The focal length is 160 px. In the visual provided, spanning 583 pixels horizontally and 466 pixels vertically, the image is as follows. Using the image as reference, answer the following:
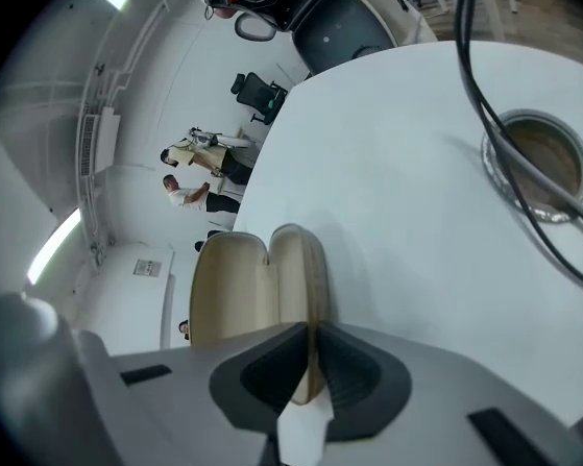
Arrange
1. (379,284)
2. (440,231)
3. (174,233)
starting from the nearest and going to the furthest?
(440,231) → (379,284) → (174,233)

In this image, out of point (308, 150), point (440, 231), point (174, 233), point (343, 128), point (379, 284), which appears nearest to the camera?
point (440, 231)

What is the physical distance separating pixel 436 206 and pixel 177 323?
10.670 feet

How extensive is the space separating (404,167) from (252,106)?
2966mm

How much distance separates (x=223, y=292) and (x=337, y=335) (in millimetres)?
126

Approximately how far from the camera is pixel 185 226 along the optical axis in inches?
123.52

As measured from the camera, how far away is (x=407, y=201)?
0.255 ft

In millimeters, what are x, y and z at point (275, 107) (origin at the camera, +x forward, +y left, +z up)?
(2061, 276, 1877)

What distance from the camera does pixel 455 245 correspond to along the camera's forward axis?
5.2cm

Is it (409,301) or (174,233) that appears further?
(174,233)

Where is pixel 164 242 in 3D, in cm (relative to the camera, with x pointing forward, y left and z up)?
(310.2, 285.7, -17.3)

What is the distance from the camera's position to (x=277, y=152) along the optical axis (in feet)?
0.94

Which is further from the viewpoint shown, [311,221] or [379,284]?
[311,221]

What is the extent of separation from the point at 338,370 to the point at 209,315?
0.14 m

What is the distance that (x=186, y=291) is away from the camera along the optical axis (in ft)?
8.86

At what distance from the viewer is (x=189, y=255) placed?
340.6cm

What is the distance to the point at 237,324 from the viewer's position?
0.15m

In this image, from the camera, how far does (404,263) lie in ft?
0.24

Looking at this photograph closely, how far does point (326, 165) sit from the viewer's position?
15.4 centimetres

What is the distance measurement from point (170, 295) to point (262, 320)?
3.38 m

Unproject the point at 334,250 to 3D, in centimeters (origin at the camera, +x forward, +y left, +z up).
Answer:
(12.5, -3.5, -1.4)

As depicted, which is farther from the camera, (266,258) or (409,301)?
(266,258)

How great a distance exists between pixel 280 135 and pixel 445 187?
326 mm
